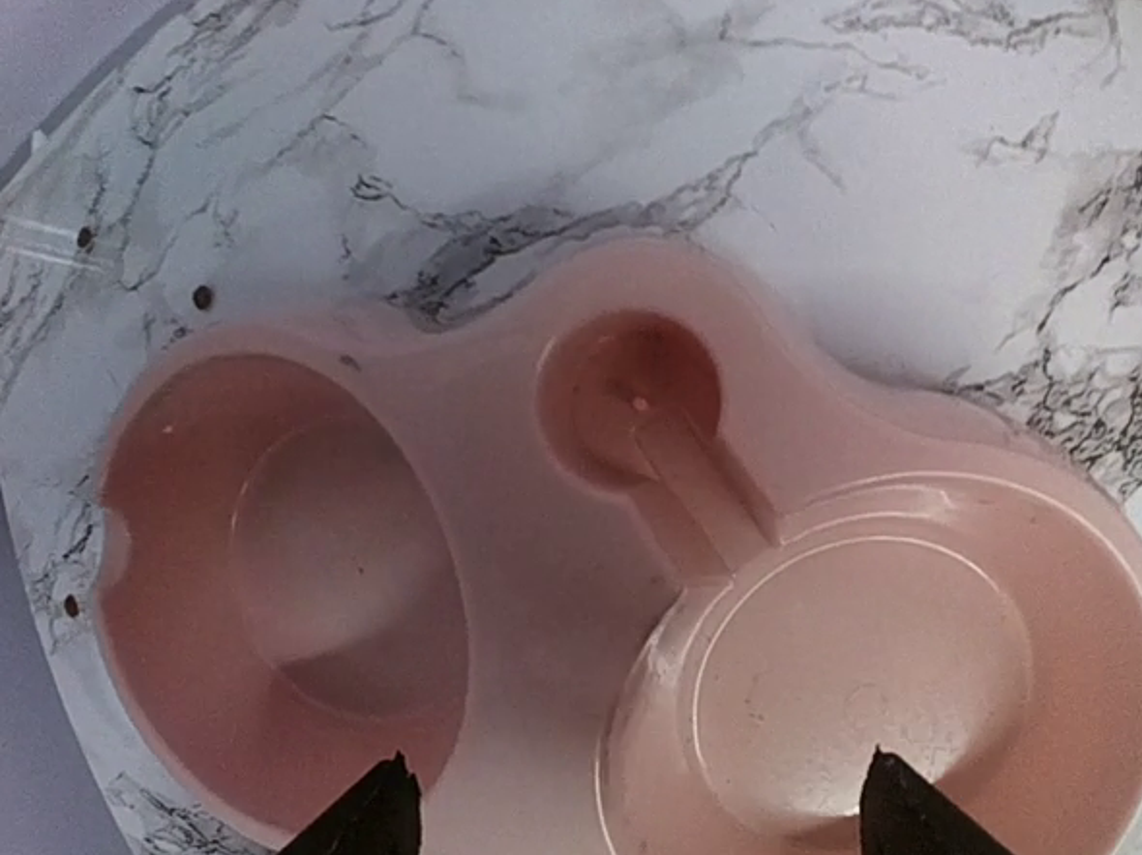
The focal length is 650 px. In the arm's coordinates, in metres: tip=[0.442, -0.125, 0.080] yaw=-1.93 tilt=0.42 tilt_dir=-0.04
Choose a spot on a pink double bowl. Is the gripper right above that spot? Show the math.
Pink double bowl: at (591, 550)
Going straight down, the gripper lands at: (670, 678)
Offset right in the image ≈ -0.011 m
Offset up in the image ≈ 0.035 m
Image right, in the arm's axes = (cos(yaw), sin(yaw)) = (cos(-1.93), sin(-1.93)) = (-0.352, -0.936)
Image up, in the arm's axes = (-sin(yaw), cos(yaw)) = (0.936, -0.352)
Move = offset right × image right + offset up × image up = -0.011 × (-0.352, -0.936) + 0.035 × (0.936, -0.352) = (0.037, -0.002) m
New position = tip + move = (0.442, -0.125) + (0.037, -0.002) = (0.479, -0.127) m
Length of the move = √(0.037² + (-0.002)²) = 0.037 m
Lined up (within 0.02 m)? 0.037 ≥ 0.02, so no
